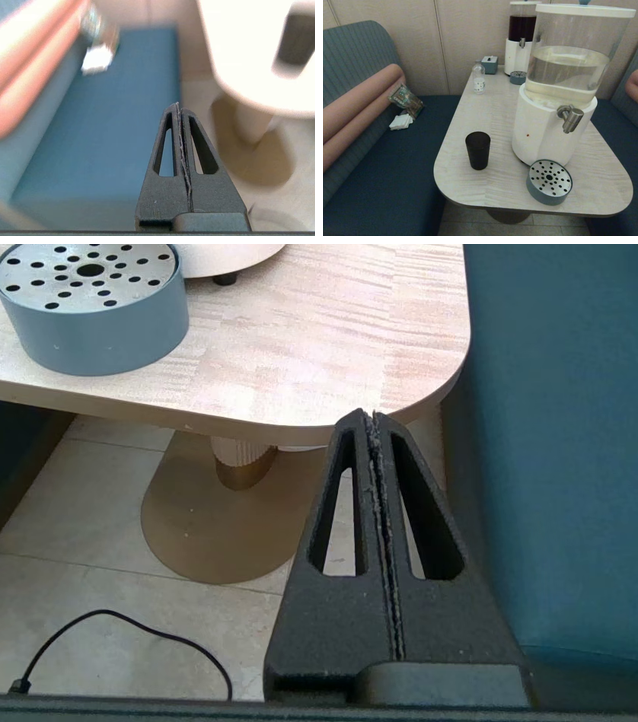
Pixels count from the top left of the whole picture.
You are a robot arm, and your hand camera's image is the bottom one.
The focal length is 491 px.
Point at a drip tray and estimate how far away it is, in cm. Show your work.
Location: (91, 300)
Endpoints: (9, 316), (183, 280)
Size in pixels = sqrt((183 - 9)**2 + (316 - 280)**2) = 178 px
True size ~ 11.2 cm
Distance = focal length * true size / size in pixels = 491 * 11.2 / 178 = 30.9 cm
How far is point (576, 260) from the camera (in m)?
1.138
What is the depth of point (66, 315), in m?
0.293
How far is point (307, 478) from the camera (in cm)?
121.0
